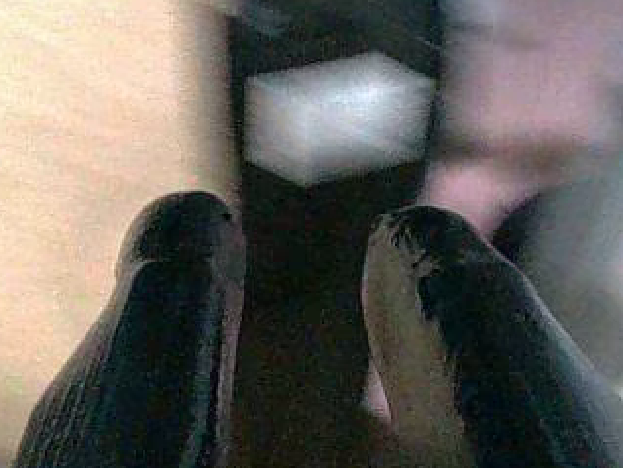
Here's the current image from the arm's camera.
* **distance from camera to the spot at column 606, row 421:** 6.7 cm
* **the spot at column 500, row 370 distance from viewpoint:** 6.8 cm
* **3D distance between the spot at column 54, row 461 and the spot at column 504, row 293:** 4.2 cm
* **farther of the spot at column 370, row 268 and the spot at column 164, row 394:** the spot at column 370, row 268
* **the spot at column 456, row 258 z-depth:** 8.2 cm
* **the spot at column 504, row 293 depth from viewpoint:** 7.6 cm
* **the spot at column 164, row 394–the spot at column 456, row 258 distance:** 3.4 cm
